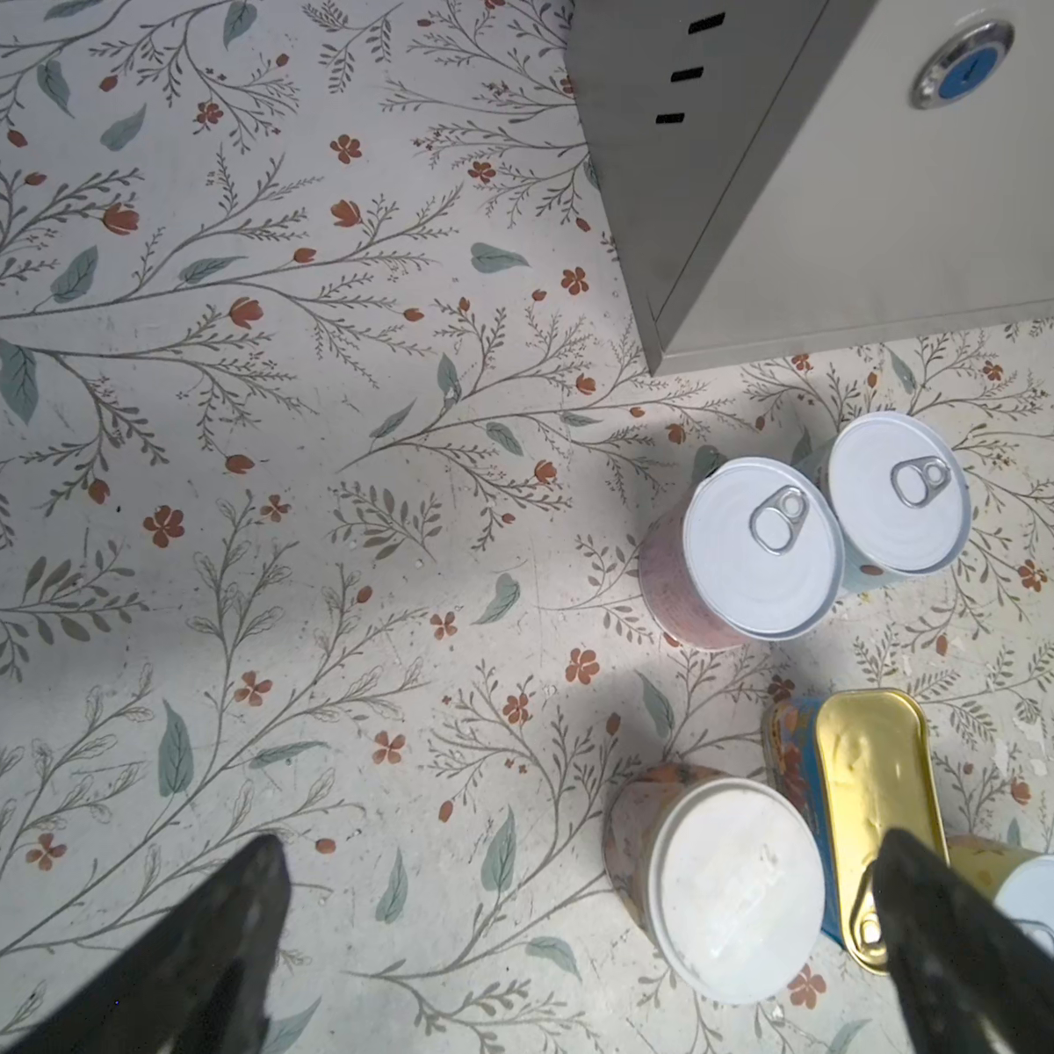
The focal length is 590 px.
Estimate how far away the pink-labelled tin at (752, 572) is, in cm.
24.1
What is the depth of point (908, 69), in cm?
17.7
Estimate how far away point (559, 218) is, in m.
0.345
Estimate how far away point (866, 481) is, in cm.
27.3
